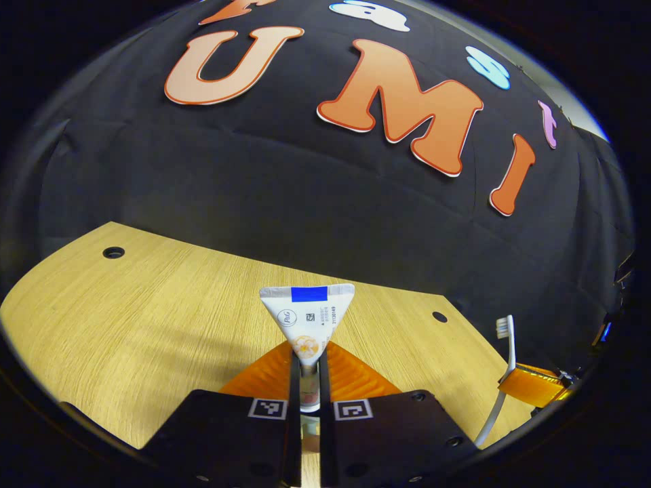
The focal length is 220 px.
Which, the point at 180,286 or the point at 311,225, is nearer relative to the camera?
the point at 180,286

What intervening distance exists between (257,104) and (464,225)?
2.140 ft

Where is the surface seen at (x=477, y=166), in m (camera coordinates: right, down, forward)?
(0.430, -0.246, 0.462)

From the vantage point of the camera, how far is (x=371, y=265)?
570 millimetres

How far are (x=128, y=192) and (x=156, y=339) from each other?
1.553 ft

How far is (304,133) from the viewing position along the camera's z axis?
405 millimetres

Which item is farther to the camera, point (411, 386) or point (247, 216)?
point (247, 216)

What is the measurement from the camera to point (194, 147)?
38.4 centimetres

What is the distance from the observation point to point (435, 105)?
1.240 feet

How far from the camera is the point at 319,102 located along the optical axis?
372 mm

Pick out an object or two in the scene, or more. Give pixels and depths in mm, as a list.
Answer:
- white toothpaste tube (308,321): 109 mm

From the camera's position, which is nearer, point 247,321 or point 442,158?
point 247,321

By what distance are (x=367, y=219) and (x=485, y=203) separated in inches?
15.69

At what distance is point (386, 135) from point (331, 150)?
135mm

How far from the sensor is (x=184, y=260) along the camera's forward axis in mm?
413

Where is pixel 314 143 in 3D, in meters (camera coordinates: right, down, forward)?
(-0.018, -0.244, 0.418)

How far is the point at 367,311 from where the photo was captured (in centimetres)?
47.2

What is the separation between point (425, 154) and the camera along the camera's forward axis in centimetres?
44.2
